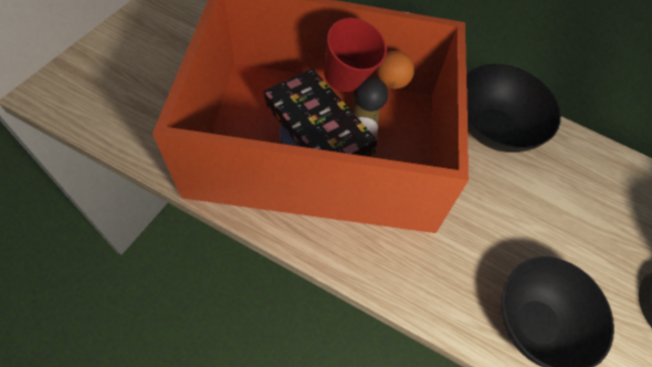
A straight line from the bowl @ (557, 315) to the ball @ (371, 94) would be 44.0 centimeters long.
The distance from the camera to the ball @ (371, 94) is 74.3 centimeters.
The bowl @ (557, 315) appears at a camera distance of 67.7 centimeters.
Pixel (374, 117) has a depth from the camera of 78.8 centimeters.
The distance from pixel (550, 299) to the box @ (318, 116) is 44.9 centimeters.
